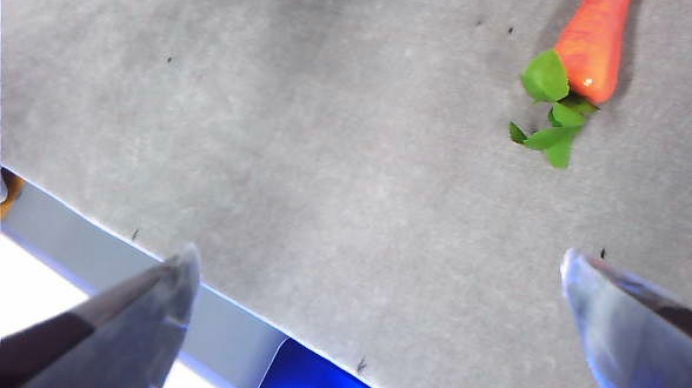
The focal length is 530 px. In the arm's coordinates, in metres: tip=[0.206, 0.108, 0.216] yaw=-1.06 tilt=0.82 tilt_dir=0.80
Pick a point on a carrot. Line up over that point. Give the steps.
Carrot: at (590, 45)
Going straight down, the gripper lands at: (485, 338)
Gap right in the image ≈ 0.078 m
Gap up in the image ≈ 0.162 m
Image right, in the arm's axes = (cos(yaw), sin(yaw)) = (cos(-1.06), sin(-1.06)) = (0.489, -0.872)
Image up, in the arm's axes = (-sin(yaw), cos(yaw)) = (0.872, 0.489)
Move = gap right * image right + gap up * image up = 0.078 * (0.489, -0.872) + 0.162 * (0.872, 0.489) = (0.179, 0.011) m
Target = tip + move = (0.206, 0.108) + (0.179, 0.011) = (0.385, 0.119) m
Distance to move = sqrt(0.179^2 + 0.011^2) = 0.179 m
Lined up to begin with (within 0.02 m)? 0.179 >= 0.02, so no
